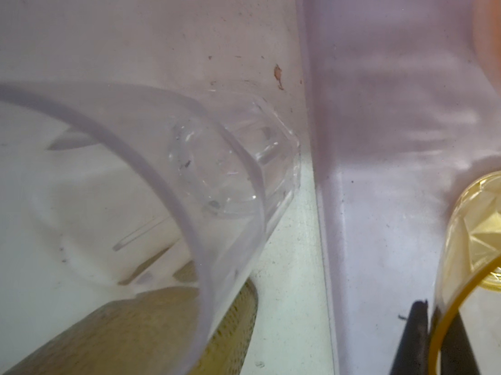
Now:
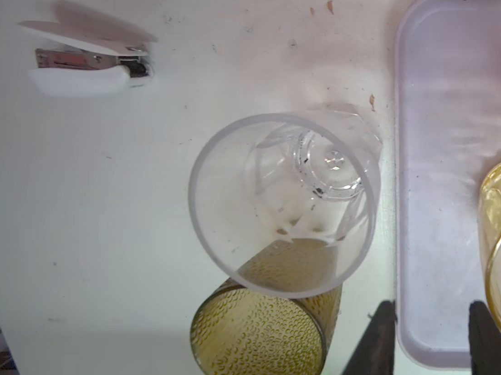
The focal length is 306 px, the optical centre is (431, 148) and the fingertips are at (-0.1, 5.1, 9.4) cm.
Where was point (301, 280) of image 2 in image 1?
out of view
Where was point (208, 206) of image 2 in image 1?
out of view
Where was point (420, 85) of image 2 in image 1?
[345, 48]
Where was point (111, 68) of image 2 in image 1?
out of view
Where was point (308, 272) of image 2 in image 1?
[145, 360]
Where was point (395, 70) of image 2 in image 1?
[302, 26]
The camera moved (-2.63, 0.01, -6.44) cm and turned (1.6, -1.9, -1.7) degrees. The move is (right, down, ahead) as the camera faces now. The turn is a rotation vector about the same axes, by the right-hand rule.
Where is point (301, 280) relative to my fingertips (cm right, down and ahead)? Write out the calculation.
In image 1: out of view, so can't triangulate
Depth by eye ≈ 15.5 cm
Right of the camera ≈ -6.6 cm
Down from the camera ≈ 6.3 cm
Offset = (right, down, depth) - fingertips = (-6.6, 6.3, 15.5) - (-0.1, 5.1, 9.4) = (-6.5, 1.2, 6.1) cm
Would closing now pinch that exact spot? no
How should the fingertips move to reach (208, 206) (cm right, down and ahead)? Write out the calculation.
In image 1: out of view, so can't triangulate
Depth by eye ≈ 14.0 cm
Right of the camera ≈ -10.2 cm
Down from the camera ≈ 2.5 cm
Offset = (right, down, depth) - fingertips = (-10.2, 2.5, 14.0) - (-0.1, 5.1, 9.4) = (-10.1, -2.6, 4.6) cm
Would closing now pinch that exact spot? no
